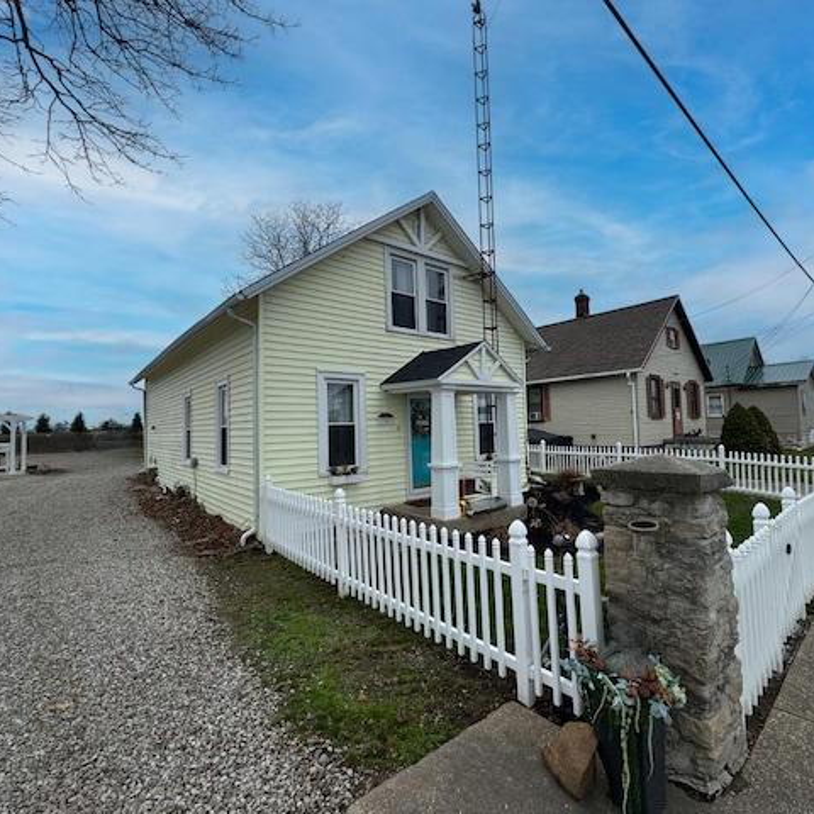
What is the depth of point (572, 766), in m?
2.24
